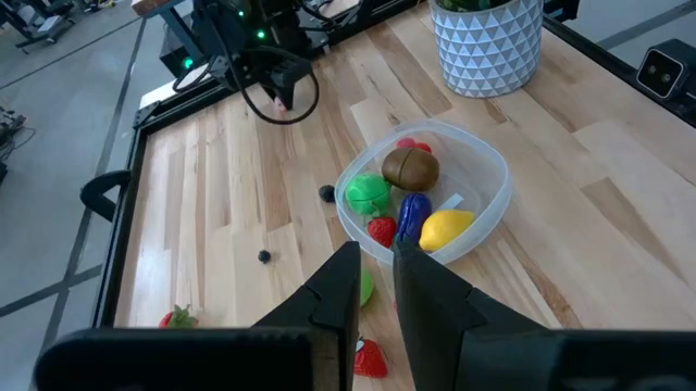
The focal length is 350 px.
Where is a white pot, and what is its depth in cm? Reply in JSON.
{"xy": [489, 39], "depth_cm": 40.6}
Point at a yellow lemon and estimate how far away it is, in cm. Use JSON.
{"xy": [448, 223], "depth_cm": 33.0}
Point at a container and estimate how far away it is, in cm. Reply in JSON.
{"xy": [474, 180], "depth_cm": 41.0}
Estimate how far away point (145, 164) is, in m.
0.66
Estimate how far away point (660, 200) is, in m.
0.33
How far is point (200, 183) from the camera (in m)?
0.58
